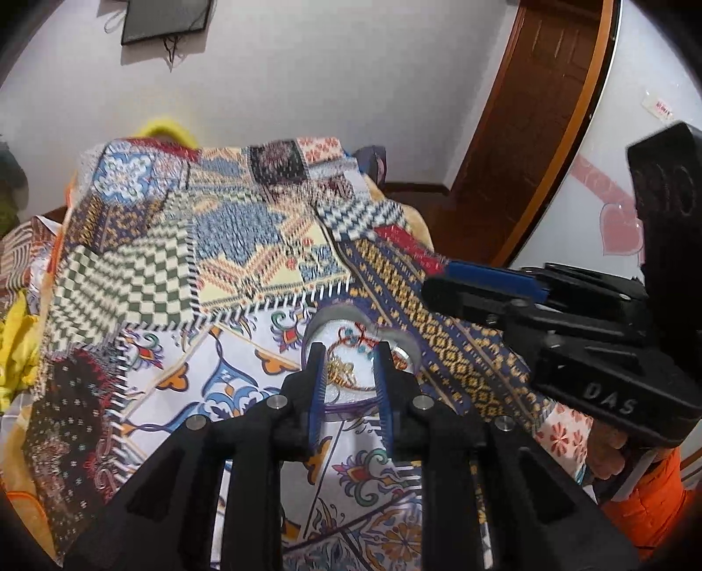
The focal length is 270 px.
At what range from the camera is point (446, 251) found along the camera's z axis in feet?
5.253

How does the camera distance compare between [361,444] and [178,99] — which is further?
[178,99]

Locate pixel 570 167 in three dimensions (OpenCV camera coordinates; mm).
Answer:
(906, -483, 770)

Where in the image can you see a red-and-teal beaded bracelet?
(359, 338)

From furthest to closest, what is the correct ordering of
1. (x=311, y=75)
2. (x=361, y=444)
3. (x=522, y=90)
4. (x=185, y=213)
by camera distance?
1. (x=522, y=90)
2. (x=311, y=75)
3. (x=185, y=213)
4. (x=361, y=444)

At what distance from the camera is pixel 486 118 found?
157.8cm

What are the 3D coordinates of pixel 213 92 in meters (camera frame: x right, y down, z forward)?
(-0.649, -0.888, 0.896)

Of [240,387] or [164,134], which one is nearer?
[240,387]

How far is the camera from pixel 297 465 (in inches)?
6.32

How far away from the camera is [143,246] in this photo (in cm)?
27.0

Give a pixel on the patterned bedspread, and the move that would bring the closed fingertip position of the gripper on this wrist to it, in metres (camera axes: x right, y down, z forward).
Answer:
[145, 272], offset (-0.236, -0.046, 0.112)

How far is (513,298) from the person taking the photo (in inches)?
3.76

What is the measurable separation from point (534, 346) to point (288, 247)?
0.923 feet

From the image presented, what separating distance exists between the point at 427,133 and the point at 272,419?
202.1 centimetres

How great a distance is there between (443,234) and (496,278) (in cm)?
172.4

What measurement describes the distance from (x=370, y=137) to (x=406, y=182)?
0.566 m

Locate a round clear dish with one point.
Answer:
(315, 329)

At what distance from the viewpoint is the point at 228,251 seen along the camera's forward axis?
28.4 cm

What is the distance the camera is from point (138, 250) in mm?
262

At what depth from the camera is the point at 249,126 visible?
1.127 m
